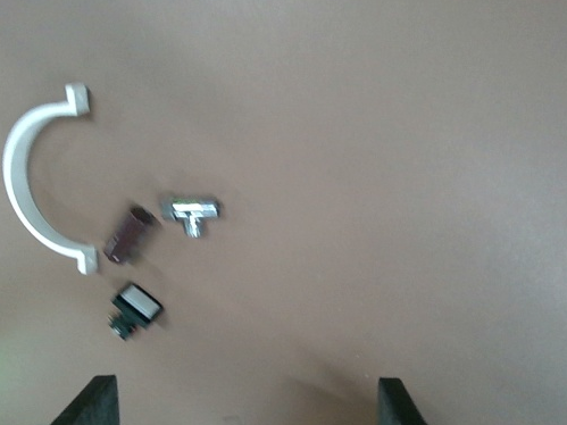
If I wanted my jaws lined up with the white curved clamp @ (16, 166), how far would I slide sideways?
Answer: left 10.7 inches
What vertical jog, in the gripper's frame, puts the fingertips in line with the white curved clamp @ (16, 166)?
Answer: up 4.3 inches
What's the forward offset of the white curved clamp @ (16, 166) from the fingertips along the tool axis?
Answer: 12.7 inches
